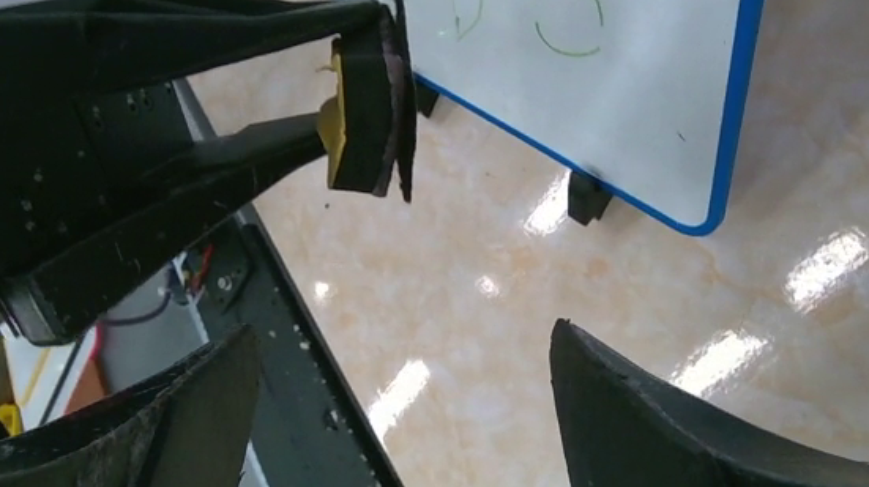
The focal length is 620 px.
Operator: How far do I need to slide sideways to line up with the whiteboard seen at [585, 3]? In inches, please. Return JSON. Use signs: + is right.
Robot: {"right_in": 2.7}
Operator: Give the along-axis distance from the fingertip plane to the whiteboard. In inches, please. Return JSON.
Robot: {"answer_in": 5.9}
